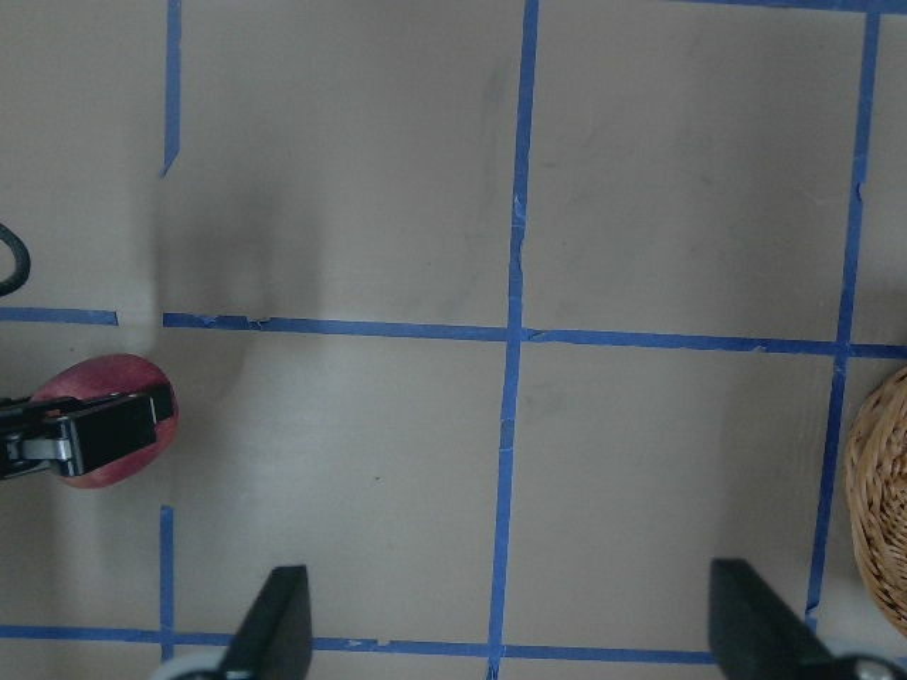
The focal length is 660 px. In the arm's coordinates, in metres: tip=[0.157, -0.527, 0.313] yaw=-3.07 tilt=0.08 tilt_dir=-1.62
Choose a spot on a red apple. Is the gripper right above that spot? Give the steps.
Red apple: pixel (108, 374)
Going straight down, the gripper lands at: (471, 404)
Error right in the image ~ -0.226 m
Error up in the image ~ 0.033 m
Image right, in the arm's axes = (cos(yaw), sin(yaw)) = (cos(-3.07), sin(-3.07)) = (-0.997, -0.072)
Image up, in the arm's axes = (-sin(yaw), cos(yaw)) = (0.072, -0.997)
Move = error right * image right + error up * image up = -0.226 * (-0.997, -0.072) + 0.033 * (0.072, -0.997) = (0.228, -0.017) m
Target = tip + move = (0.157, -0.527) + (0.228, -0.017) = (0.385, -0.544) m
Distance to move = sqrt(0.228**2 + (-0.017)**2) = 0.229 m
Lined up (within 0.02 m)? 0.229 >= 0.02, so no
